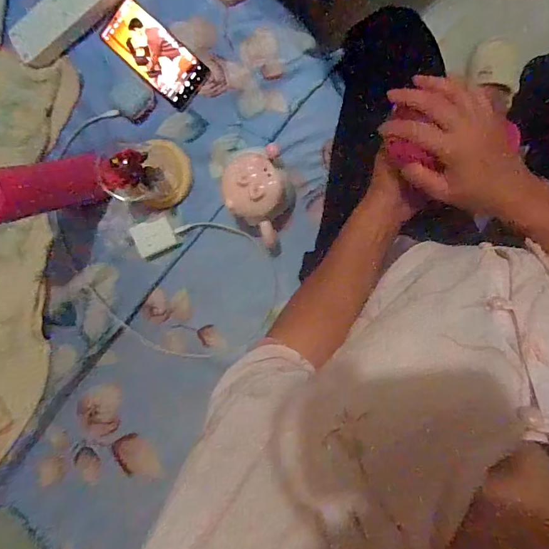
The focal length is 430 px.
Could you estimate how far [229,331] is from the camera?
681 millimetres

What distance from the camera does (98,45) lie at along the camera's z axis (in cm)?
60.6

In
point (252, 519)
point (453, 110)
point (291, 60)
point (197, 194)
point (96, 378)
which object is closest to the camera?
point (252, 519)

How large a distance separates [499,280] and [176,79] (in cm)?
51.1

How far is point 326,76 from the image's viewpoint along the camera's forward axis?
581 millimetres

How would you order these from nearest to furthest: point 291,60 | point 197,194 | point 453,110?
point 453,110, point 291,60, point 197,194

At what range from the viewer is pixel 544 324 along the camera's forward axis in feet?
0.887

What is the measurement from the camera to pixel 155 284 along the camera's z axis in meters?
0.681

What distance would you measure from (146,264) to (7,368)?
313mm

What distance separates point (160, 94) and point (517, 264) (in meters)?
0.524

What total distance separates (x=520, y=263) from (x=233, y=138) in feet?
1.398

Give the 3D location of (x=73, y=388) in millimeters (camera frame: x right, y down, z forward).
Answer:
(-336, 188, 763)

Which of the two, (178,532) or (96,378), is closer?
(178,532)

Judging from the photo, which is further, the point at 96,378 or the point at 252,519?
the point at 96,378

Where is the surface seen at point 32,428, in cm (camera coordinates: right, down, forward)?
(-40.1, 25.3, 76.6)

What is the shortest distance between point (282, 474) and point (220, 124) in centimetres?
49.9

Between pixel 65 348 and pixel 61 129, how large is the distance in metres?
0.355

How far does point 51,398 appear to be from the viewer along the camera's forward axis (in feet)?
2.507

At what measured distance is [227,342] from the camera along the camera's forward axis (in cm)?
68.4

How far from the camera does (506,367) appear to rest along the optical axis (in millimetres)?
254

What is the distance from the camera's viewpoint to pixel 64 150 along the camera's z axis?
25.46 inches

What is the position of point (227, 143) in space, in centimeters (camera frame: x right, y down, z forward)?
(-6.6, -19.3, 61.1)

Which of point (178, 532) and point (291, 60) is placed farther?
point (291, 60)
